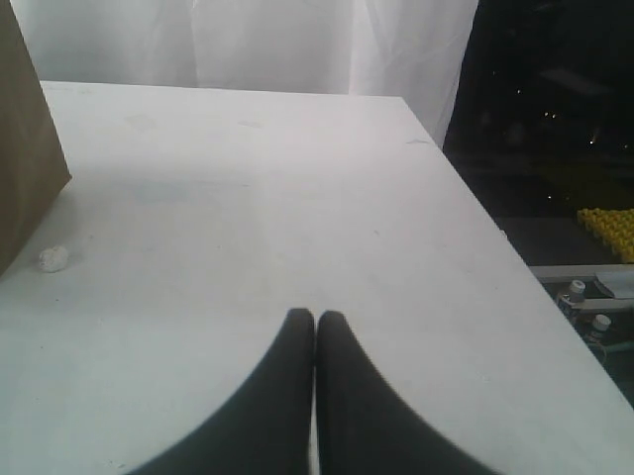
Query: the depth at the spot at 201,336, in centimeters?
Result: 33.0 cm
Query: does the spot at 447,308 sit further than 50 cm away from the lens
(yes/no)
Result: no
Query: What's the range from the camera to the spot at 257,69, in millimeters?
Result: 788 mm
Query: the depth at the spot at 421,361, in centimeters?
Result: 32.3 cm
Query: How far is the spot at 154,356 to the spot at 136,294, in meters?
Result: 0.063 m
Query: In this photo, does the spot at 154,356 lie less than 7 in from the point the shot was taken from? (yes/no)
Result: no
